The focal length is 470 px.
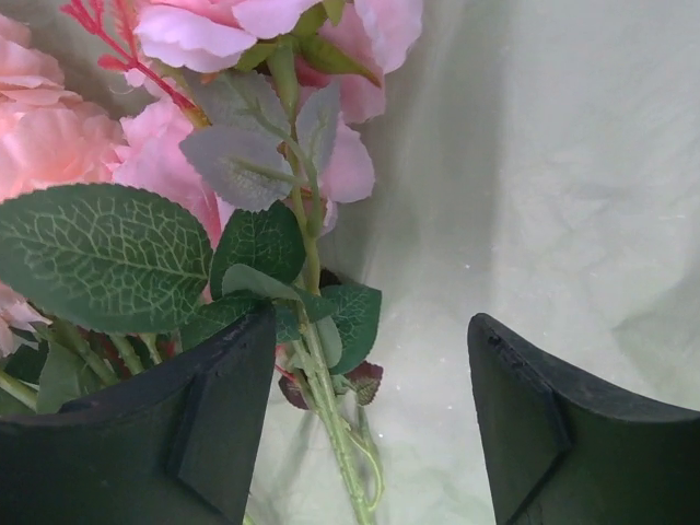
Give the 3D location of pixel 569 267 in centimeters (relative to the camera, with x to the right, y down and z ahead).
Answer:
(8.3, 0.2, 17.4)

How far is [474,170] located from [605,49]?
55mm

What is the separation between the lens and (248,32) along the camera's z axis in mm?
99

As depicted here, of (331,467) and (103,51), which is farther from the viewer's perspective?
(331,467)

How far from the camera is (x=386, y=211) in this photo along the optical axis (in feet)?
0.550

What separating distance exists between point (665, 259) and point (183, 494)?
0.173 metres

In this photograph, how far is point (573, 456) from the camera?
0.068 m

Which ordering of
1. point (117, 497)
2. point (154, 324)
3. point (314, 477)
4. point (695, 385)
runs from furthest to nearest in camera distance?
point (314, 477) → point (695, 385) → point (154, 324) → point (117, 497)

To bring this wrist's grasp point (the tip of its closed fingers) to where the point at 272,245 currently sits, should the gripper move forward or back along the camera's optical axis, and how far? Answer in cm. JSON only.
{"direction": "back", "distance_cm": 2.2}

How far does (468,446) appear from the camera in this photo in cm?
20.5

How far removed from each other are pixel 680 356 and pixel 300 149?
16.6cm

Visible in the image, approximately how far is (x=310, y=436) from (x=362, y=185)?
115mm

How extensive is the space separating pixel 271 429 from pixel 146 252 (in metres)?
0.117

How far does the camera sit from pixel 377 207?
168 millimetres

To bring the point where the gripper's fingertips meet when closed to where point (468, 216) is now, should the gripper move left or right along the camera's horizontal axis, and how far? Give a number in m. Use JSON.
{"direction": "right", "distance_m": 0.037}

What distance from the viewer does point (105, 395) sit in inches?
3.27

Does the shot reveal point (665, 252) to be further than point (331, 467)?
No

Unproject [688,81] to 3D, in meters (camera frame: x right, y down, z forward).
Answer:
(0.109, -0.058, 0.145)

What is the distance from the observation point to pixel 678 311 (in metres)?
0.172

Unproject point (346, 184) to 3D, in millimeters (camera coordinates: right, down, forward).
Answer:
(-1, -23, 142)

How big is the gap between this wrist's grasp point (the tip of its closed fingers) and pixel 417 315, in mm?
38

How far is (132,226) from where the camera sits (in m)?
0.108

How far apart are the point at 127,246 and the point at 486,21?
0.124 metres

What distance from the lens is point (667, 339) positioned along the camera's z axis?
17.7 centimetres

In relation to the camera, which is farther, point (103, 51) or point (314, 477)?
point (314, 477)

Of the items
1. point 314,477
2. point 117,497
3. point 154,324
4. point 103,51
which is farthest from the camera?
point 314,477

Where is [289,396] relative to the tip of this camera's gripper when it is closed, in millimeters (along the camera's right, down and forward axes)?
(-30, 35, 42)
